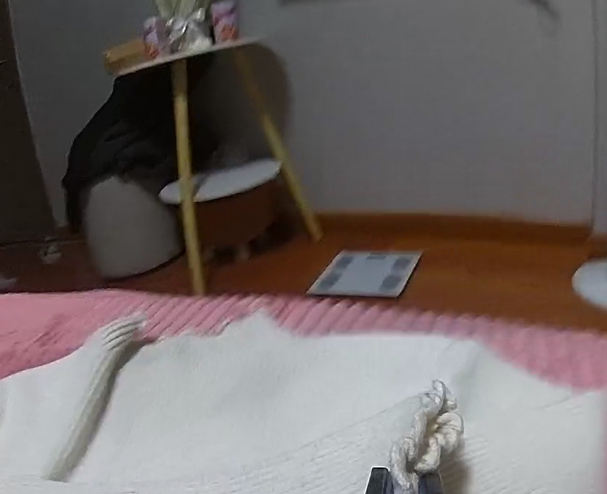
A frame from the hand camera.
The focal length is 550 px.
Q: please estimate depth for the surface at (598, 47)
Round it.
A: It's about 4 feet away.
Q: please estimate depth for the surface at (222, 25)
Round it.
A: It's about 5 feet away.
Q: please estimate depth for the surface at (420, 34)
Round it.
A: It's about 5 feet away.
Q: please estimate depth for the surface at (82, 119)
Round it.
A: It's about 7 feet away.
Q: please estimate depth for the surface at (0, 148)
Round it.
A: It's about 8 feet away.
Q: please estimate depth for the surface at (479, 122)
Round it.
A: It's about 5 feet away.
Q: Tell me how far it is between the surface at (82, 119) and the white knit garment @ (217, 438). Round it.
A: Just about 7 feet.
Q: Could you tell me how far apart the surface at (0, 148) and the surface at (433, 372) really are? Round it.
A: It's about 9 feet.
